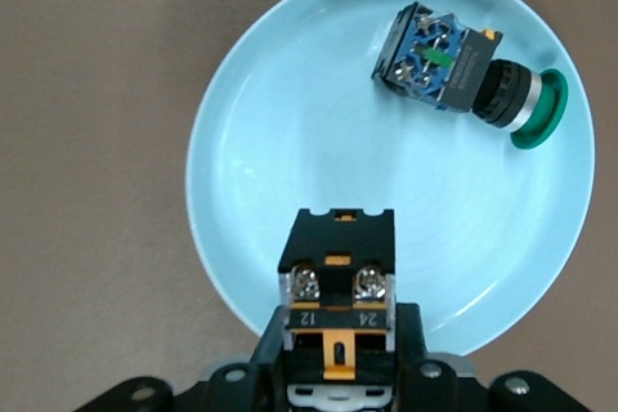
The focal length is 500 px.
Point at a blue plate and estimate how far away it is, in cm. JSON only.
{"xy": [295, 131], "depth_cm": 21.9}
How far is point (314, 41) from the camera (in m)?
0.21
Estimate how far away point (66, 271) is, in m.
0.21
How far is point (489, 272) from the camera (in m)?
0.26
